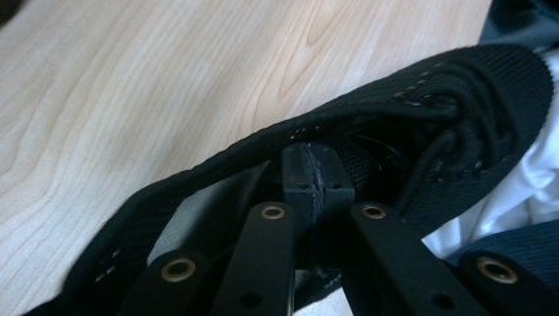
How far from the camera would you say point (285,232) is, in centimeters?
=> 6.8 centimeters
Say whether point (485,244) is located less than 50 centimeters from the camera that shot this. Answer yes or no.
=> yes
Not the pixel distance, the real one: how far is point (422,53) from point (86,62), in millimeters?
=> 248 millimeters
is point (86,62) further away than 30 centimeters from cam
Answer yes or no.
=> no
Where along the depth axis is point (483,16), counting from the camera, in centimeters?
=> 25.2 centimeters
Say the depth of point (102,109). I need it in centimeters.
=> 18.0 centimeters
